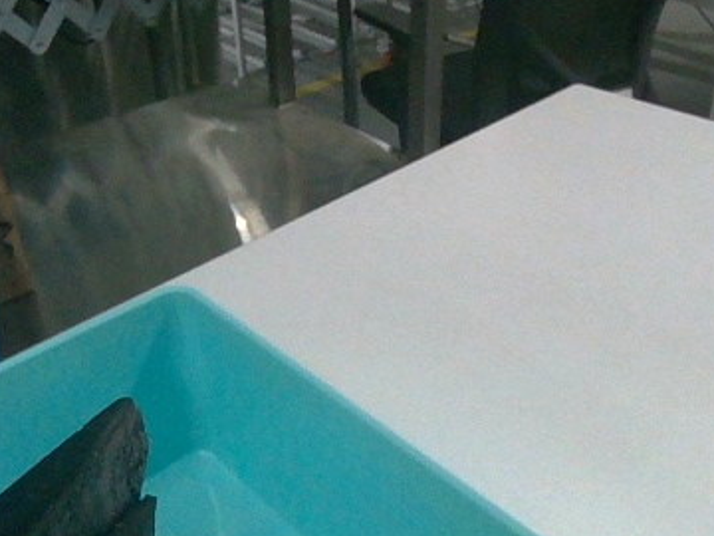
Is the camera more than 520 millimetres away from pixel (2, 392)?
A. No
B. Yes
A. No
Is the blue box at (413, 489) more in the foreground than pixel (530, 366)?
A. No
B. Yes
B. Yes
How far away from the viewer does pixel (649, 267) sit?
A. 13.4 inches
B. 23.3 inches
B. 23.3 inches
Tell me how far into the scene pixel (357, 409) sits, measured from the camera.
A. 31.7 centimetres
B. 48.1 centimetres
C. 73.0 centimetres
A. 31.7 centimetres
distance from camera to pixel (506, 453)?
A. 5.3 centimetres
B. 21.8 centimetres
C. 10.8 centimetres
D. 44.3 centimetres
D. 44.3 centimetres
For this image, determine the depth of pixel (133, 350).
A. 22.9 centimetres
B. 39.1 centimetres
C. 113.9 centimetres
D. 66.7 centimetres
B. 39.1 centimetres
